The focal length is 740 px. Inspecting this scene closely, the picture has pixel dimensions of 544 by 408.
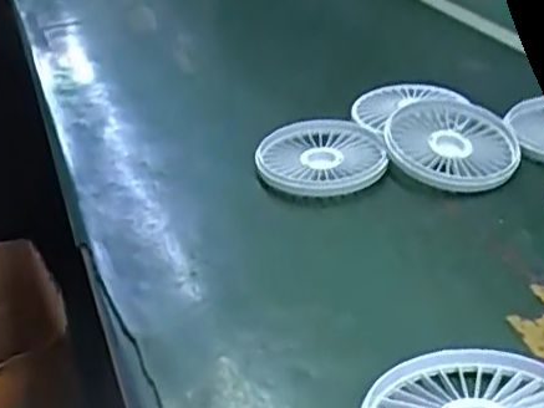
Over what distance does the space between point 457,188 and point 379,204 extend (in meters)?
0.053

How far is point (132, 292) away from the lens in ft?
1.383

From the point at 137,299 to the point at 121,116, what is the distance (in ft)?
0.791

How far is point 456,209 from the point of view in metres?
0.481

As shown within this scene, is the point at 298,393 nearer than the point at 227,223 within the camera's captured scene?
Yes

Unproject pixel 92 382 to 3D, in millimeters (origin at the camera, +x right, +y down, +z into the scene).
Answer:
(-264, 263, 1085)

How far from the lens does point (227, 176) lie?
0.530m

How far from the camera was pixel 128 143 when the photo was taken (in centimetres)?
57.6

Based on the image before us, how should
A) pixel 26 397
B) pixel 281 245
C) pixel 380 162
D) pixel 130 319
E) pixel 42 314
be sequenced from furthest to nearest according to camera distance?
pixel 42 314, pixel 26 397, pixel 380 162, pixel 281 245, pixel 130 319

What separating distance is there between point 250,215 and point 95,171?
0.426 ft

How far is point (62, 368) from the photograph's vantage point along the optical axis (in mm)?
1035

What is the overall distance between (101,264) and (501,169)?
266 mm

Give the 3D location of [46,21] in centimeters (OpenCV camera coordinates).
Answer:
(-32.4, -26.2, 105.6)

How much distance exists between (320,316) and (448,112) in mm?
228

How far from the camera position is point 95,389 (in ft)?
3.583

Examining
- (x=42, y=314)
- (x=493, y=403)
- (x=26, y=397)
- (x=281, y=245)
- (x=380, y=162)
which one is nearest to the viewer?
(x=493, y=403)

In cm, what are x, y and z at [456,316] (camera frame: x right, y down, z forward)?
(9.6, 5.9, 39.0)

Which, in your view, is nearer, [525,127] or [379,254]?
[379,254]

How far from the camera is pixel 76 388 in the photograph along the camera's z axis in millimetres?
1075

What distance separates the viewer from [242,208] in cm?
48.6

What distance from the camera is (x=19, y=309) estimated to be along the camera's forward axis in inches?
50.62

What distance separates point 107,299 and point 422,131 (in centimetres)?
24.9

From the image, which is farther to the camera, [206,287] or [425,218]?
[425,218]
